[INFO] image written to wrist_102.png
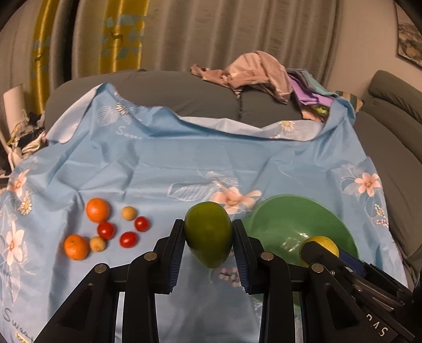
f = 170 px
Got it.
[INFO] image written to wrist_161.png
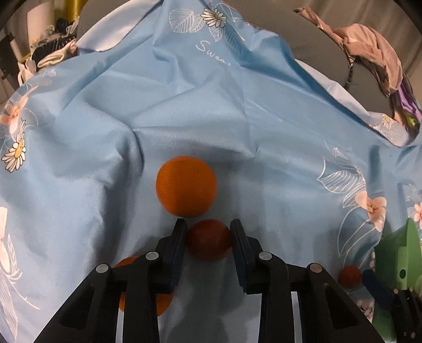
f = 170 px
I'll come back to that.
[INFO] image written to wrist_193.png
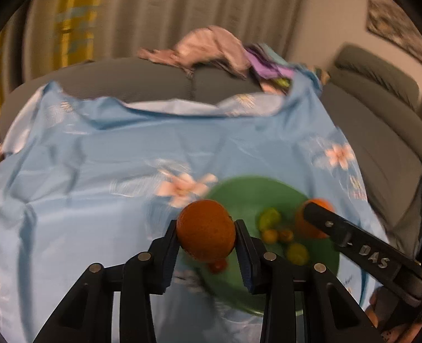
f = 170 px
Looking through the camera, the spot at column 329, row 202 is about 37.6 centimeters away.
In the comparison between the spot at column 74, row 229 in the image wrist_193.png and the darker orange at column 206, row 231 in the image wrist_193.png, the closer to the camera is the darker orange at column 206, row 231 in the image wrist_193.png.
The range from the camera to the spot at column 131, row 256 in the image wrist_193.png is 20.0 centimeters.
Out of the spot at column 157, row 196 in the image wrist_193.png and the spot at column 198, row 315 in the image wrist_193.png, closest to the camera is the spot at column 198, row 315 in the image wrist_193.png.
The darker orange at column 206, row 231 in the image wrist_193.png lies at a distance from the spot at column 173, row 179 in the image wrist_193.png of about 20.2 centimeters.
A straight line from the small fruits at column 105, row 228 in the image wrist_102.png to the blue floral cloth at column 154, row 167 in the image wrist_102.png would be 19.7 centimeters long.
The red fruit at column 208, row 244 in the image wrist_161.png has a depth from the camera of 10.4 centimeters.
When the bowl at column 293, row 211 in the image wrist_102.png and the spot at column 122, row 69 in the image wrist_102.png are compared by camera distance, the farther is the spot at column 122, row 69 in the image wrist_102.png.
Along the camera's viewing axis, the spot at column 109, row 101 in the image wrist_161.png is 17.1 centimeters out.
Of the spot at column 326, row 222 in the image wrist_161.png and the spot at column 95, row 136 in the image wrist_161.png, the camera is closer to the spot at column 95, row 136 in the image wrist_161.png.
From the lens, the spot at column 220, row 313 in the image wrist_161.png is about 9.6 centimeters away.
